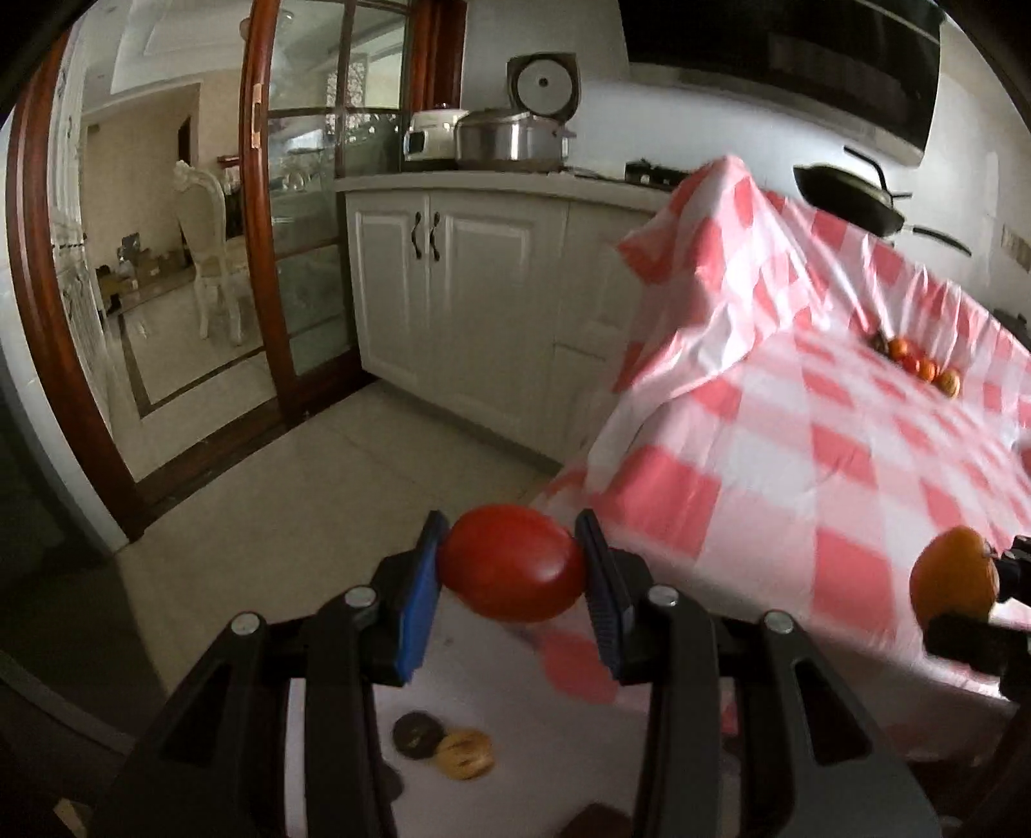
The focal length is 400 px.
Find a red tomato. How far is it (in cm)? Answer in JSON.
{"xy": [510, 563], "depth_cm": 9.7}
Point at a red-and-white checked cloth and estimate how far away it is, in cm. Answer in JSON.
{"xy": [771, 463], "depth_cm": 18.4}
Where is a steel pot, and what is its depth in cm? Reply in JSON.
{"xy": [499, 138], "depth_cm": 81.5}
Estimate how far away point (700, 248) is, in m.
0.24
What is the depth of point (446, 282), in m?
0.94
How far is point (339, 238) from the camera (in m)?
1.21
